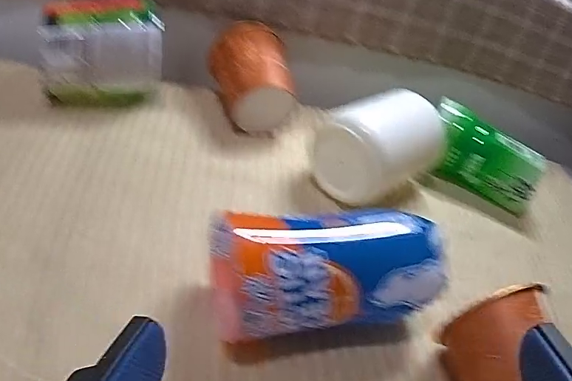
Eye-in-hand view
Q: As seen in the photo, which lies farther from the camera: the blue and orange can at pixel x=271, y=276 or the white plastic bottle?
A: the white plastic bottle
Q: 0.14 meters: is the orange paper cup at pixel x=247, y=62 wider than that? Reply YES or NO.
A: NO
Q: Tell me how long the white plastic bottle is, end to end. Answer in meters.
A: 0.115 meters
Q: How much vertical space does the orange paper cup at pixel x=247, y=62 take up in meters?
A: 0.065 meters
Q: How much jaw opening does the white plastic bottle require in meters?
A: 0.070 meters
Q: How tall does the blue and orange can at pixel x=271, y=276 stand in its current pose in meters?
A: 0.065 meters
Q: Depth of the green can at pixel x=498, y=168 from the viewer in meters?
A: 0.402 meters
